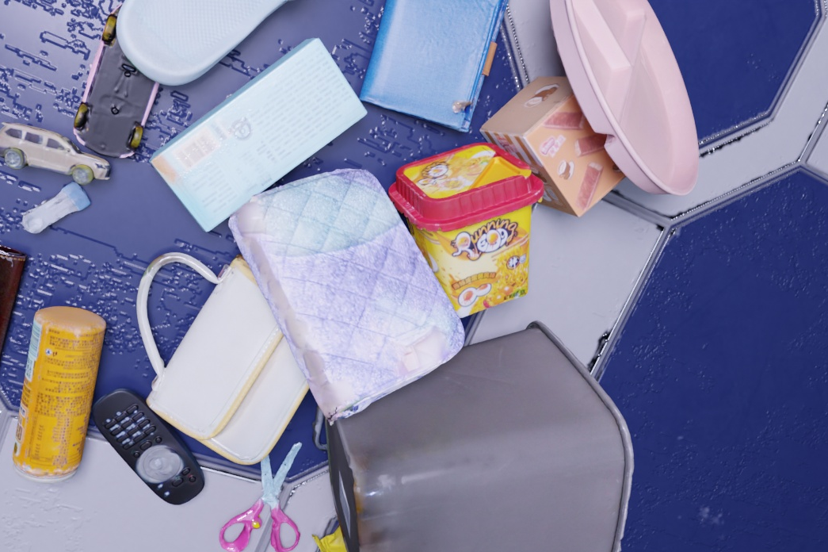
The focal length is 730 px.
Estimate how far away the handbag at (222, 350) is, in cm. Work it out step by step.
Endpoints: (157, 257), (260, 461)
Physical size ≈ 20.4 cm
Size in the image = √((260 - 157)² + (461 - 257)²) = 229 px
Distance from the camera = focal length × physical size / size in the image = 730 × 20.4 / 229 = 65.0 cm
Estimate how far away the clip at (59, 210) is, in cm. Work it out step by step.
Endpoints: (24, 229), (84, 191)
Physical size ≈ 6.0 cm
Size in the image = √((84 - 24)² + (229 - 191)²) = 71 px
Distance from the camera = focal length × physical size / size in the image = 730 × 6.0 / 71 = 61.7 cm
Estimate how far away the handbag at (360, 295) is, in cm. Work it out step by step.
Endpoints: (297, 180), (402, 387)
Physical size ≈ 19.4 cm
Size in the image = √((402 - 297)² + (387 - 180)²) = 232 px
Distance from the camera = focal length × physical size / size in the image = 730 × 19.4 / 232 = 61.0 cm
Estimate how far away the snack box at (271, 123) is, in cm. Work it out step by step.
Endpoints: (175, 195), (341, 71)
Physical size ≈ 17.5 cm
Size in the image = √((341 - 175)² + (195 - 71)²) = 207 px
Distance from the camera = focal length × physical size / size in the image = 730 × 17.5 / 207 = 61.7 cm
